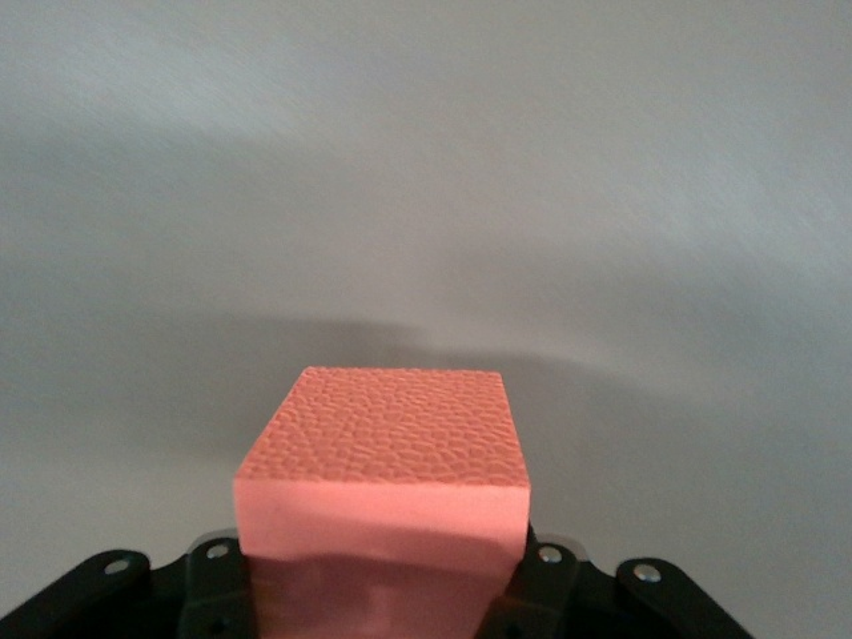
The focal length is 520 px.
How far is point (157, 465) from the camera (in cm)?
23.6
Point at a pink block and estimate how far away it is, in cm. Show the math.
Pixel: (382, 485)
Opposite edges: (235, 501), (527, 506)
Span in pixels = √((527 − 235)² + (506 − 501)²) = 292 px
Physical span ≈ 5.9 cm
Depth = focal length × physical span / span in pixels = 520 × 5.9 / 292 = 10.5 cm
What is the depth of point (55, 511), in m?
0.24
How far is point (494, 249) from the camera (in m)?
0.21
